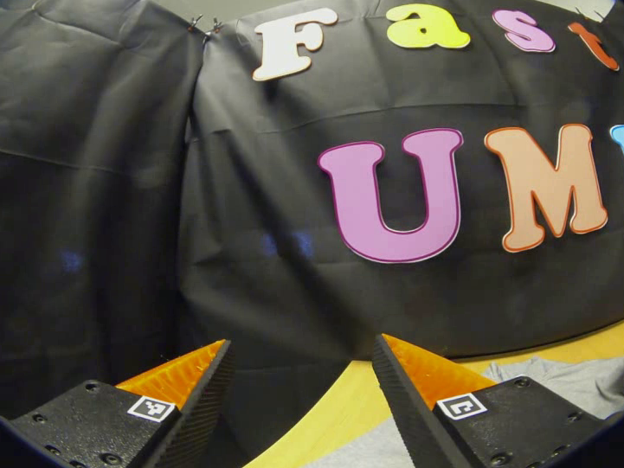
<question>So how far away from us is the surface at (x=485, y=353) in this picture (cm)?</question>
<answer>roughly 54.9 cm</answer>
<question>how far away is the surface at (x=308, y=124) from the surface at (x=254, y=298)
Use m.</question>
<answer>roughly 0.537 m</answer>
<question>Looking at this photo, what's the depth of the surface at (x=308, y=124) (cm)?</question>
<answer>roughly 66.7 cm</answer>
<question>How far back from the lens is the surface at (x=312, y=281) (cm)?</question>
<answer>roughly 67.6 cm</answer>
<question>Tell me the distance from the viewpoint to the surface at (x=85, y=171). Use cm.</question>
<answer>roughly 38.8 cm</answer>
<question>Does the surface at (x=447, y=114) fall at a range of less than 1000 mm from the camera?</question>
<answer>yes</answer>
